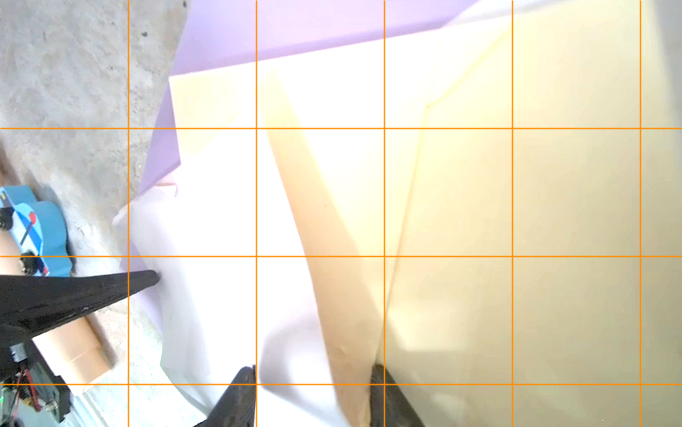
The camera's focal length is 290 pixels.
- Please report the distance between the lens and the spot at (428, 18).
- about 6.8 centimeters
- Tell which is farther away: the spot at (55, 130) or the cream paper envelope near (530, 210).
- the spot at (55, 130)
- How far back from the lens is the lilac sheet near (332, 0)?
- about 7.6 centimeters
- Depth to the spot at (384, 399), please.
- about 7.5 centimeters
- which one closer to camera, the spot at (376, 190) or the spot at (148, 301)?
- the spot at (376, 190)
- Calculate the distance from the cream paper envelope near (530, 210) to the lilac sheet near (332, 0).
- about 6.8 centimeters
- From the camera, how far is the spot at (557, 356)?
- about 7.1 centimeters
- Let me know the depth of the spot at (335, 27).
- about 7.7 centimeters
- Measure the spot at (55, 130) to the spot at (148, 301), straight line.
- about 12.1 centimeters
